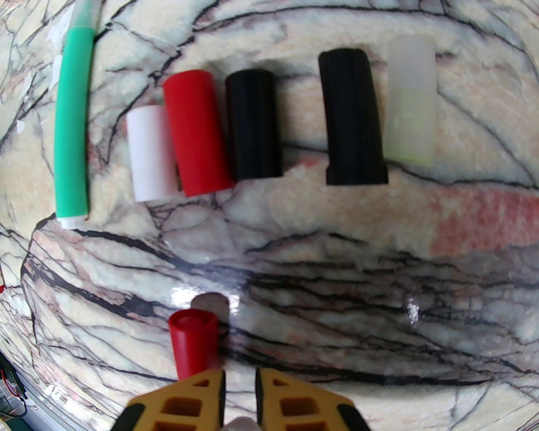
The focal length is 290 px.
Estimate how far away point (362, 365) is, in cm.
8.5
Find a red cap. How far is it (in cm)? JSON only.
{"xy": [196, 132], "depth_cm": 7.6}
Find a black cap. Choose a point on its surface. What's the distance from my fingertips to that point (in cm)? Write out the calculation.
Where the fingertips would meet: at (249, 358), depth ≈ 9.0 cm
Black cap: at (253, 124), depth ≈ 7.3 cm
Ahead = object depth − fingertip depth = 7.3 − 9.0 = -1.7 cm
Right of the fingertips ≈ 0.0 cm
Down from the fingertips ≈ -7.4 cm
Total distance = √(ahead² + right² + down²) = √((-1.7)² + 0.0² + (-7.4)²) = 7.6 cm
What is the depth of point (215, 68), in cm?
8.6
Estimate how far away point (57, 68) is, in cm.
11.5
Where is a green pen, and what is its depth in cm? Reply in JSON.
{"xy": [72, 126], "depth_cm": 10.2}
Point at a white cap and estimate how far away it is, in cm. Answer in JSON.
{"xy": [152, 154], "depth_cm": 8.5}
